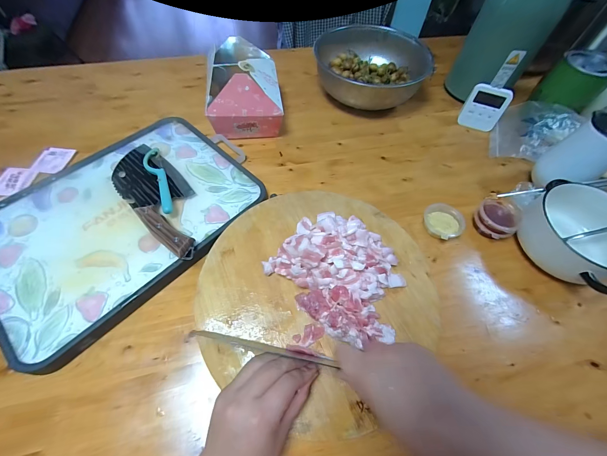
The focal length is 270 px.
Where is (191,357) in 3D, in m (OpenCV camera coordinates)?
(-0.143, 0.165, 0.341)

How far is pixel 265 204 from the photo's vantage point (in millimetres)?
426

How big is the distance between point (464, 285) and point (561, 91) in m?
0.47

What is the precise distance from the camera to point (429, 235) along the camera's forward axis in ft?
1.46

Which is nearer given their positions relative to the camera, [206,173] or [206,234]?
[206,234]

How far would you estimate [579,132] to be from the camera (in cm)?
42.1

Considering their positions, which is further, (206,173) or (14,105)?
(14,105)

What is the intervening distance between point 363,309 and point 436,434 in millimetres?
144

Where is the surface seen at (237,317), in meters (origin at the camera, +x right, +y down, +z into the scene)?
(-0.084, 0.115, 0.342)

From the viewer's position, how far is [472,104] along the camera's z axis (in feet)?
1.83

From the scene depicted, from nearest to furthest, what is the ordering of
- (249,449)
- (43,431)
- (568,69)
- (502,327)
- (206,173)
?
(249,449) < (43,431) < (502,327) < (206,173) < (568,69)

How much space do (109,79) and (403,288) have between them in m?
0.77

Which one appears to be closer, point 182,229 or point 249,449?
point 249,449

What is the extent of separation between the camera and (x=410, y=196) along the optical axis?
18.91 inches

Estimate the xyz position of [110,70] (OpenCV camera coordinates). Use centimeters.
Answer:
(-46.4, -37.9, 64.5)

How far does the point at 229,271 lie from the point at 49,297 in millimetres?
233

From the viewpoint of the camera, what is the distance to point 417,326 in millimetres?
349

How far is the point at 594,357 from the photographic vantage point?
1.162 feet

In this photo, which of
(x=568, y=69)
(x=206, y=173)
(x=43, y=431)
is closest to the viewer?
(x=43, y=431)

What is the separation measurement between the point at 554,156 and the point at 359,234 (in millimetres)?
381

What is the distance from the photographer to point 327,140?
553 millimetres

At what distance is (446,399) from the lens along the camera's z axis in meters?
0.21

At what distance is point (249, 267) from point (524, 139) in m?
0.59
